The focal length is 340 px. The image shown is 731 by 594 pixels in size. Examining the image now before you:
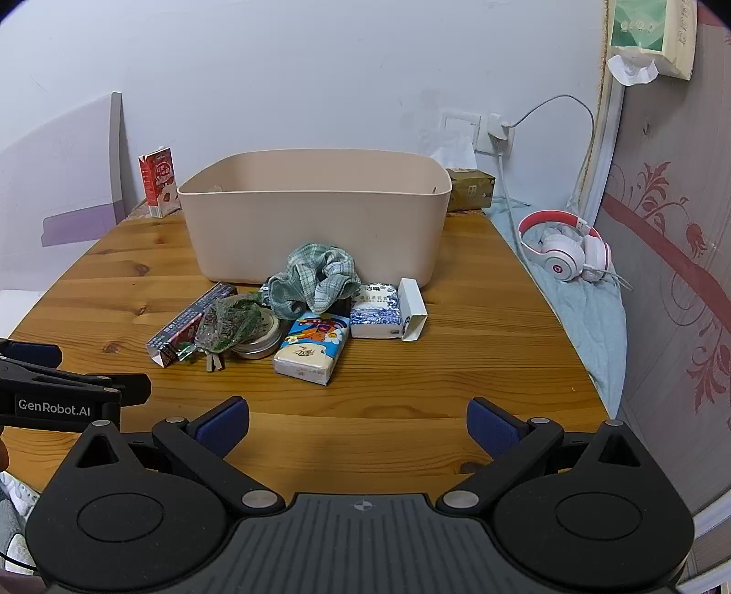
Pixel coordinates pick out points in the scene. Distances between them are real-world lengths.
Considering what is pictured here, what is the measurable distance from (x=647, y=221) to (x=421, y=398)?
0.650 metres

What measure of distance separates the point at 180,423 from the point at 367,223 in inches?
10.17

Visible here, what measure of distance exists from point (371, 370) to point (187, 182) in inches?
11.65

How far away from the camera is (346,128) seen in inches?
26.20

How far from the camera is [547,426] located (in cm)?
8.3

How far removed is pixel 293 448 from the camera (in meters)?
0.228

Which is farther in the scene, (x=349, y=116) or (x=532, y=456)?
(x=349, y=116)

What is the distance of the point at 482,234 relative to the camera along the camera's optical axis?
52.0cm

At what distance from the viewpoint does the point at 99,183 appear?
62.6 centimetres

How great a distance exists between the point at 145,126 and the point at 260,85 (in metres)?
0.325

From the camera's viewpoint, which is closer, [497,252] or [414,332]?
[414,332]

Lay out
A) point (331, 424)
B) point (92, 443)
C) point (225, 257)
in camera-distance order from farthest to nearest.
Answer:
point (225, 257)
point (331, 424)
point (92, 443)

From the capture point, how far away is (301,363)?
264mm

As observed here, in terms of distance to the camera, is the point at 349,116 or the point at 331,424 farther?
the point at 349,116

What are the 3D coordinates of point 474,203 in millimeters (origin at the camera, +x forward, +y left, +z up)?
(588, -212, 221)

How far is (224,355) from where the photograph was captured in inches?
11.61

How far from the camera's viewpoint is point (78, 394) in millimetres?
110

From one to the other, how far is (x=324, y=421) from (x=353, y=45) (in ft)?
2.339

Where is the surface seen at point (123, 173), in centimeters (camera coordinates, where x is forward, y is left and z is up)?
(69.6, 64.8, 40.2)

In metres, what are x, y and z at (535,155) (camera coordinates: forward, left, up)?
(0.668, -0.413, 0.396)

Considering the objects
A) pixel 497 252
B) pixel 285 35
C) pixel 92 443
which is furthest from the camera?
pixel 285 35

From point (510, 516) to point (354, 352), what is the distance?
0.257 metres

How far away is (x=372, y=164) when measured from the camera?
0.456 m
